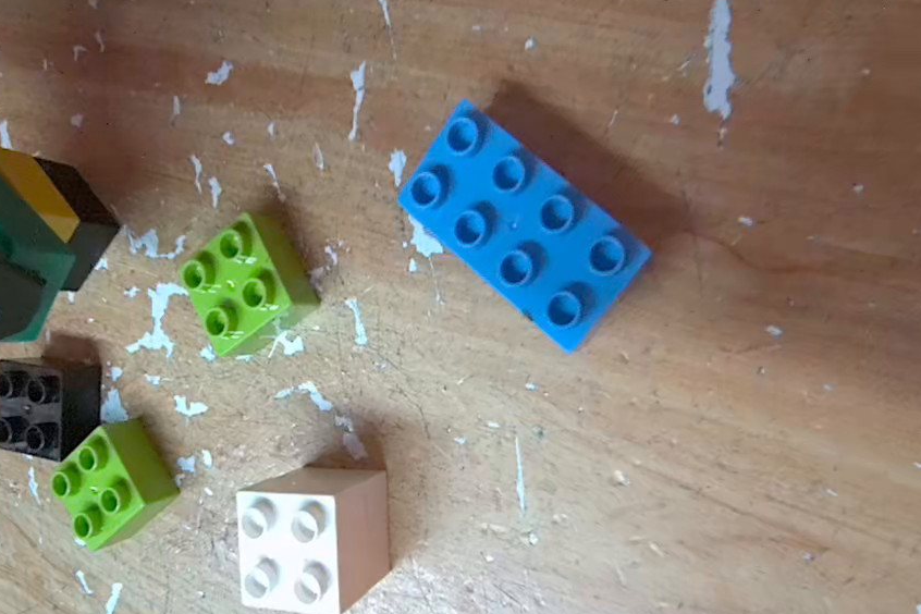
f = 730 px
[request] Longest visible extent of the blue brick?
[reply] Approximately 6.3 cm
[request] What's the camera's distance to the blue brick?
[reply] Approximately 19.0 cm
